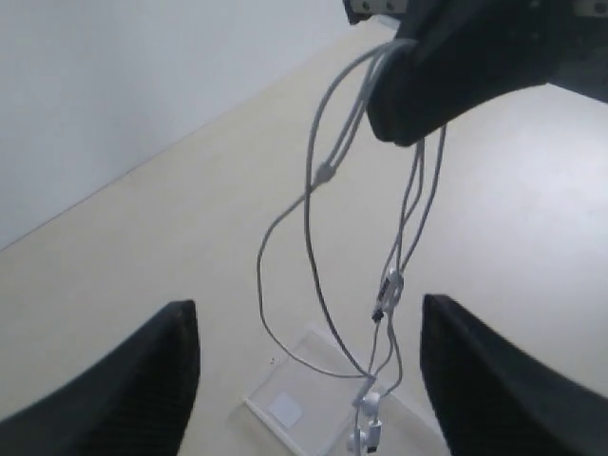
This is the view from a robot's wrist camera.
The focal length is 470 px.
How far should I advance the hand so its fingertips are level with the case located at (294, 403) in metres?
0.280 m or so.

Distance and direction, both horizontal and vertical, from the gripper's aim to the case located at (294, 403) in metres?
That's 0.009 m to the left and 0.285 m down.

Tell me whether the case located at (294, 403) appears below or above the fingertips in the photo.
The case located at (294, 403) appears below the fingertips in the photo.

